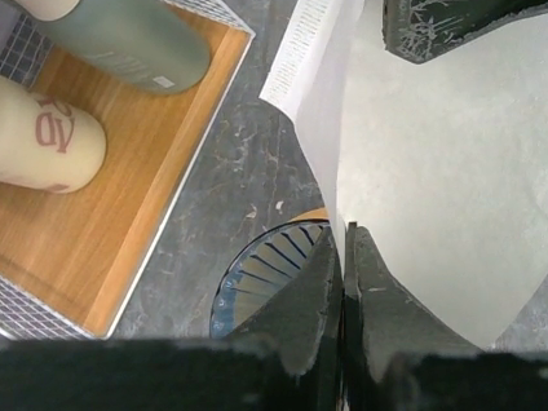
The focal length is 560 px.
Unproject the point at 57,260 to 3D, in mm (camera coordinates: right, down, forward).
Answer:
(-189, 48, 530)

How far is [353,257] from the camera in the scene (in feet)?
0.38

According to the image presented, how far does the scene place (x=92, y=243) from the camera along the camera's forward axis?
519 mm

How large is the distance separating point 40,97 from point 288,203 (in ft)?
0.70

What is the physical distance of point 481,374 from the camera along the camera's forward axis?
3.2cm

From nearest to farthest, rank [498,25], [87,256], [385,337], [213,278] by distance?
[385,337] → [498,25] → [213,278] → [87,256]

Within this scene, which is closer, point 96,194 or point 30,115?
point 30,115

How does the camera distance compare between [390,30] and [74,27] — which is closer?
[390,30]

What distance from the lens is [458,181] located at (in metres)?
0.15

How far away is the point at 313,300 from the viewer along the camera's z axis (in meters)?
0.09

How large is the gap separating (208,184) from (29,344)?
46.3cm

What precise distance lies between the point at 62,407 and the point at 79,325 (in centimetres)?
51.0

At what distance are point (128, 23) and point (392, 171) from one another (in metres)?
0.31

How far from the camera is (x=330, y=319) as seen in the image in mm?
87

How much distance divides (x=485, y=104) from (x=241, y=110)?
0.37 metres

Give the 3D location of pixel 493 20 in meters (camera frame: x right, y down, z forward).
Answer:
(0.048, -0.040, 0.114)

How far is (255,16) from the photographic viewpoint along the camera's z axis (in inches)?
19.82

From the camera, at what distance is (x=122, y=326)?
510 mm

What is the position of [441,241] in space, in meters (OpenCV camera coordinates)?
(0.045, 0.010, 0.147)

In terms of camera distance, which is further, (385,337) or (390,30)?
(390,30)

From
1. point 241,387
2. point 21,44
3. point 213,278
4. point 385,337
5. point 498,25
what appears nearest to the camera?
point 241,387

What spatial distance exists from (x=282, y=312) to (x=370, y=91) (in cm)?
7.8

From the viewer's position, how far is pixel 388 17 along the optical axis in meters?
0.11
